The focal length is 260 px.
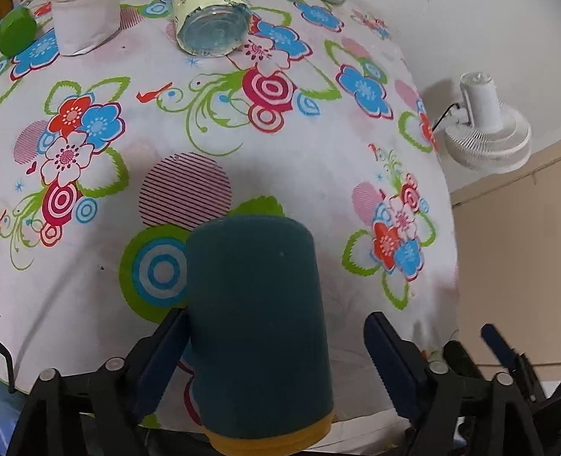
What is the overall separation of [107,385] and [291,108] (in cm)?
22.0

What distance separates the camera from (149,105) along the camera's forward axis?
15.9 cm

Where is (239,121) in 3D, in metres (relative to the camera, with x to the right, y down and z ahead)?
(-0.030, -0.080, 0.182)

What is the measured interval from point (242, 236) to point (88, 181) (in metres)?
0.114

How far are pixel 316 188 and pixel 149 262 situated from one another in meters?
0.126

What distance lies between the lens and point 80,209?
124mm

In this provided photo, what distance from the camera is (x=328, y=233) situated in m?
0.183

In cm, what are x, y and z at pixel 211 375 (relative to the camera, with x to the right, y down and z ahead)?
(-2.8, 6.0, 9.0)

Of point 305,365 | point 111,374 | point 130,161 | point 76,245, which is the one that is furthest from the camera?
point 130,161

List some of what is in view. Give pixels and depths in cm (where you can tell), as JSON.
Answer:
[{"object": "clear jar", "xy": [210, 19]}, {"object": "dark teal cup", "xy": [256, 323], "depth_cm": 9.2}, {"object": "white cup", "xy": [85, 10]}]

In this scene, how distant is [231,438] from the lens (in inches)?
3.01

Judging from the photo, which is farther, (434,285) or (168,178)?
(434,285)

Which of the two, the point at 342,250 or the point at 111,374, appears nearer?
the point at 111,374

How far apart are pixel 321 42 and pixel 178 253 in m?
0.298

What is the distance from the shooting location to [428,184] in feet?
0.836

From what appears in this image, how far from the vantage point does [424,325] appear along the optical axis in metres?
0.199

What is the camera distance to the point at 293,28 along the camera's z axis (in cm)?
25.5

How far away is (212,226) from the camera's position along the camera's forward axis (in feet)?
0.349
